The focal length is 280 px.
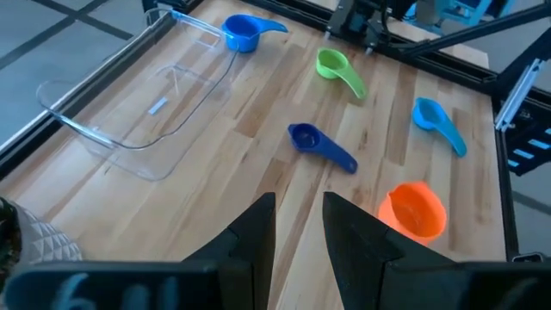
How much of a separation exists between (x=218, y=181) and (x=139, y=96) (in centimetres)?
21.9

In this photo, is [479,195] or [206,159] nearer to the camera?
[206,159]

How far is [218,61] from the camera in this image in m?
0.571

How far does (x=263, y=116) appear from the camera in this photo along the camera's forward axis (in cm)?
51.3

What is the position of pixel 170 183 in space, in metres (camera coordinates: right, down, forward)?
(-0.159, 0.040, 0.415)

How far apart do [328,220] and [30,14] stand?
2.610 meters

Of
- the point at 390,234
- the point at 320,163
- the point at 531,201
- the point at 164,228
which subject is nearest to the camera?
the point at 390,234

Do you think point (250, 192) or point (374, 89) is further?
point (374, 89)

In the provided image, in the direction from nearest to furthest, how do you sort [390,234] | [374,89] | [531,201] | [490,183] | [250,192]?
[390,234], [250,192], [490,183], [374,89], [531,201]

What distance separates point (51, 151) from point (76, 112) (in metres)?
0.076

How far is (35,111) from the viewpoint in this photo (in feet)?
4.742

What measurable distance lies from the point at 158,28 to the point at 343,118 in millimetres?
423

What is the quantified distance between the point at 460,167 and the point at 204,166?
47.3cm

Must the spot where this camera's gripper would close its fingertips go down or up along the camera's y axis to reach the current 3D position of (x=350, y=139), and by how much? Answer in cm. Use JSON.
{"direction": "up", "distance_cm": 5.1}

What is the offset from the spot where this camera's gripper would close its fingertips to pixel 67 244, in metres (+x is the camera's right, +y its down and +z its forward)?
(-0.241, 0.077, 0.194)

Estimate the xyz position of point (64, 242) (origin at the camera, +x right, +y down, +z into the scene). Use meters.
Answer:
(-0.229, 0.092, 0.297)

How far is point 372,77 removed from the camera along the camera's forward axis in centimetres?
63.2

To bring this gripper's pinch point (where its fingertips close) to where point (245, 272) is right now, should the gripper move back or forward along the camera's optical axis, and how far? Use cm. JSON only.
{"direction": "back", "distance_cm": 6.0}

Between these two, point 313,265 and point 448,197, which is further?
point 448,197

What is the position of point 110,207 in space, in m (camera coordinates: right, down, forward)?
(-0.230, 0.069, 0.382)

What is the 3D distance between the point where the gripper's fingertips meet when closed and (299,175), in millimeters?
351

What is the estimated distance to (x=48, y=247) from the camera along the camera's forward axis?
258 millimetres

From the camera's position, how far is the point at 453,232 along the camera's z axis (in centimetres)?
44.8

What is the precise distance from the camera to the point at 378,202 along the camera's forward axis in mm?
456

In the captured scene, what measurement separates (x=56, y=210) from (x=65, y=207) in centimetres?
1.1

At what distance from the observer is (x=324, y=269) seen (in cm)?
38.5

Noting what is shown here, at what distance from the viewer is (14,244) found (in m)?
0.228
